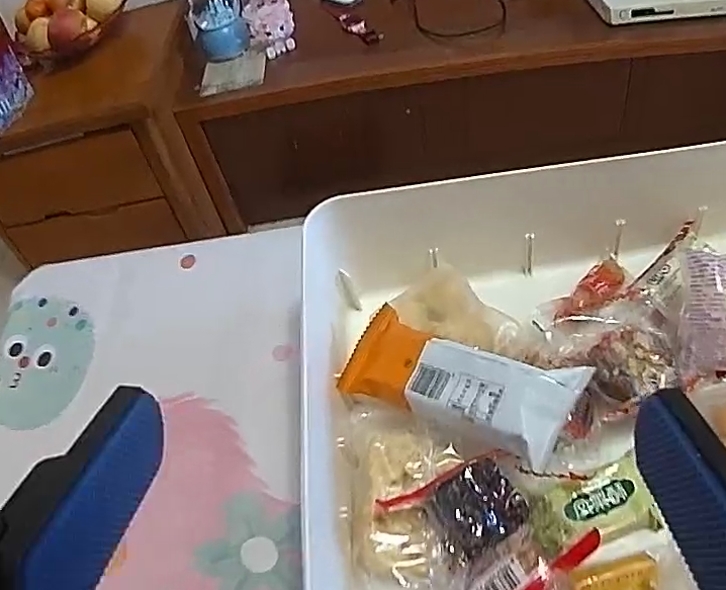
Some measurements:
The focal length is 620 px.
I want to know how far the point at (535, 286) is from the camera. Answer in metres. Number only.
0.385
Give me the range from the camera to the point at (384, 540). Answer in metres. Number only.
0.281
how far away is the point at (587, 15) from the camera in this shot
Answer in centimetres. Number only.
108.5
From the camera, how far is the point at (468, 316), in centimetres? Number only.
33.8
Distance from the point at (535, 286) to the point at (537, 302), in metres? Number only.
0.011
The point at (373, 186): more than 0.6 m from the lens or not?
Yes
